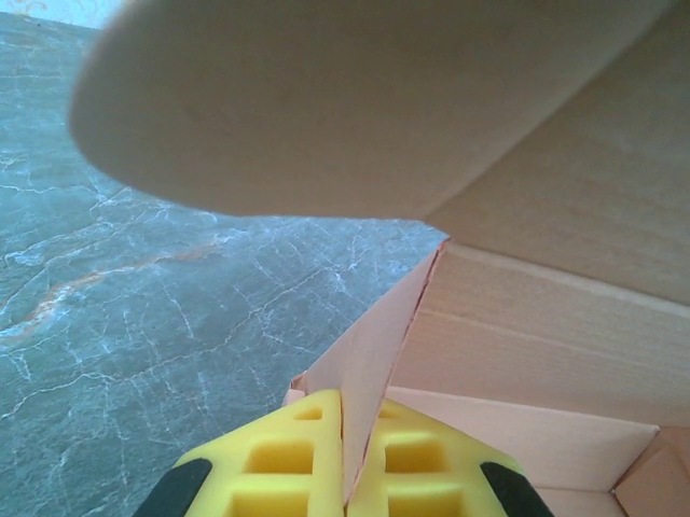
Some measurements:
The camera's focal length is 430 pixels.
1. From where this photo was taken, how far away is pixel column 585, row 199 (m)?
0.055 m
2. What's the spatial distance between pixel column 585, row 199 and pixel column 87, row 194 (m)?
0.227 m
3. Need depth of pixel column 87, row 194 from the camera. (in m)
0.214 m
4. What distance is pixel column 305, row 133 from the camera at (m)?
0.045 m
